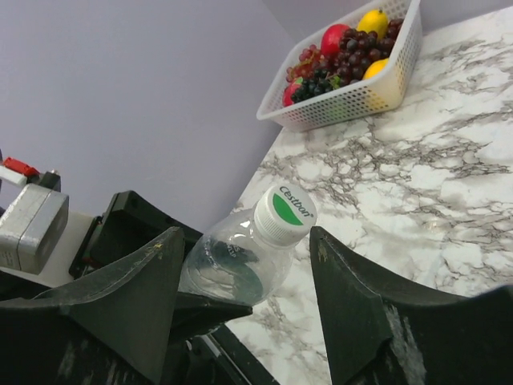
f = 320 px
If a camera's view just spans the white-and-green cap at (285, 212), would the bottle at (239, 262) at that same distance fit inside it too? Answer: No
Lit by the same flash from equal distance, which of the bottle at (239, 262) or the white-and-green cap at (285, 212) would block less of the light? Answer: The white-and-green cap
